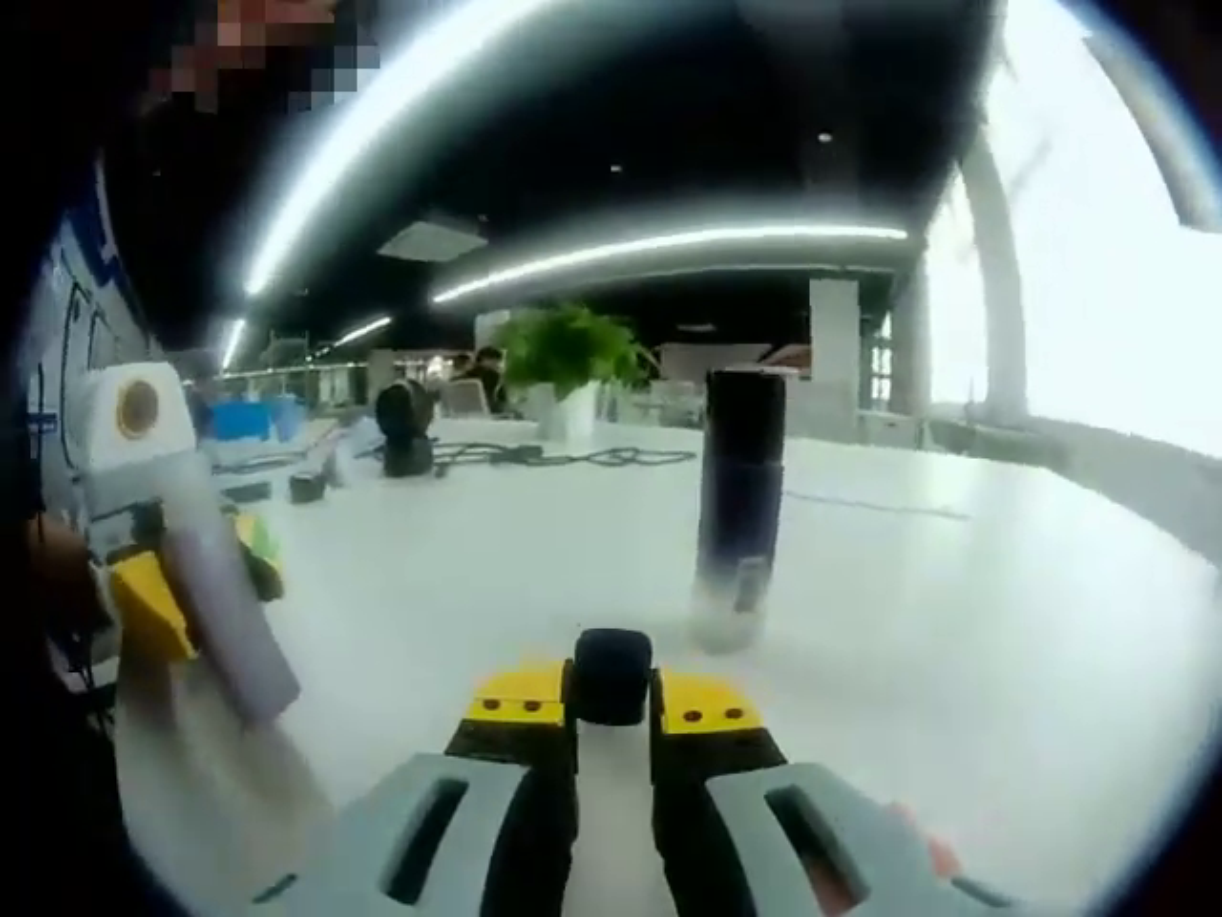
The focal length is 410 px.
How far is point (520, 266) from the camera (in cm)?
402.0
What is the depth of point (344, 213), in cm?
235.1
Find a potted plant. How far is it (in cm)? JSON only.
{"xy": [566, 348], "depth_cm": 82.4}
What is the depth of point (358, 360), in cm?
436.1
